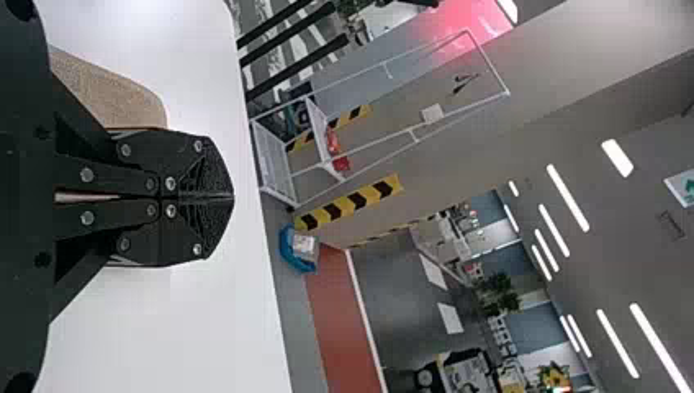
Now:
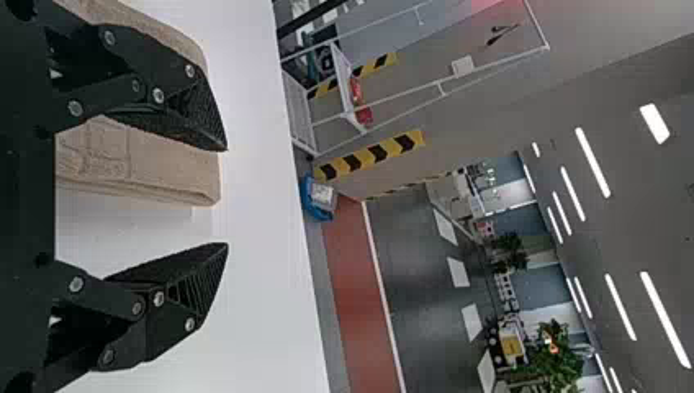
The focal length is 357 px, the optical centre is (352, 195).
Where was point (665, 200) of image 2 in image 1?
[640, 230]
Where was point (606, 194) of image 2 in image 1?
[585, 228]
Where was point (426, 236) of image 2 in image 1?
[414, 283]
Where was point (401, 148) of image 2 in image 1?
[380, 194]
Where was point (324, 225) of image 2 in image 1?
[307, 276]
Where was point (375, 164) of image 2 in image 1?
[355, 211]
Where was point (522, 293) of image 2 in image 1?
[518, 336]
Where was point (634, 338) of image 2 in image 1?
[635, 375]
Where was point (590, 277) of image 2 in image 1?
[583, 315]
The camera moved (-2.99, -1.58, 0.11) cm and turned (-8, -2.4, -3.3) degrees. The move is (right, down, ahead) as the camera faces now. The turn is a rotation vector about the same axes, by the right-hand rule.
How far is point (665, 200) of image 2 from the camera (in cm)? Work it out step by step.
Same point in image 1: (640, 230)
Lens distortion: small
Corrected for the turn = (640, 230) rotated by (8, 2.4, 3.3) degrees = (662, 198)
Parallax in x = 662 - 665 = -3 px, too small to triangulate
Estimated depth ≈ 380.6 cm
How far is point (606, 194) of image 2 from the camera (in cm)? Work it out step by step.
Same point in image 1: (585, 228)
Lens distortion: small
Corrected for the turn = (585, 228) rotated by (8, 2.4, 3.3) degrees = (605, 192)
Parallax in y = 192 - 194 = -2 px, too small to triangulate
Estimated depth ≈ 556.1 cm
